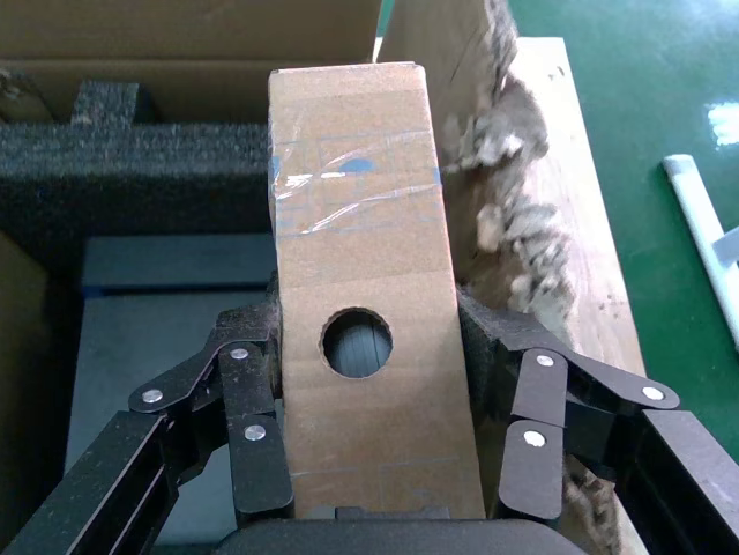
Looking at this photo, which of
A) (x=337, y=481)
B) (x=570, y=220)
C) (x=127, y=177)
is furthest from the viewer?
(x=570, y=220)

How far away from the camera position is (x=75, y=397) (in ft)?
1.184

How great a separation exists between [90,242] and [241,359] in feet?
1.062

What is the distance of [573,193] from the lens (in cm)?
110.3

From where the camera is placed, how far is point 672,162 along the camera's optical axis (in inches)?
49.61

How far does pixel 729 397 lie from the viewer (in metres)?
1.105

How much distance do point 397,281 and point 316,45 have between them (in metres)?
0.262

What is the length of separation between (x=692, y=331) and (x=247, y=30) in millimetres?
1160

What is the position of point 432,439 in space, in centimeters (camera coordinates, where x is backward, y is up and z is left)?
(-13.4, -4.3, -1.6)

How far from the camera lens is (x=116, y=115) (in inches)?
13.03

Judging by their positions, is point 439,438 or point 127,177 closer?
point 439,438

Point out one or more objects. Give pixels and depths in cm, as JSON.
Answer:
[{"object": "small brown box", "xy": [360, 232], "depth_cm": 14.6}, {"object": "black foam", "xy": [117, 175], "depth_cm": 31.4}]

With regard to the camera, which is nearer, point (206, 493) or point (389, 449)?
point (389, 449)

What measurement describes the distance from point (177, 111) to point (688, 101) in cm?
141.8

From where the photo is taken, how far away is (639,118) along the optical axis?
131.9 centimetres

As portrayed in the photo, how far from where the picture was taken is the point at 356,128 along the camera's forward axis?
0.154 metres

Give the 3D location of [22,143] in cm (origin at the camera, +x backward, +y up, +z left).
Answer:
(-31.0, 8.7, 22.5)

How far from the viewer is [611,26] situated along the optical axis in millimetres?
1406
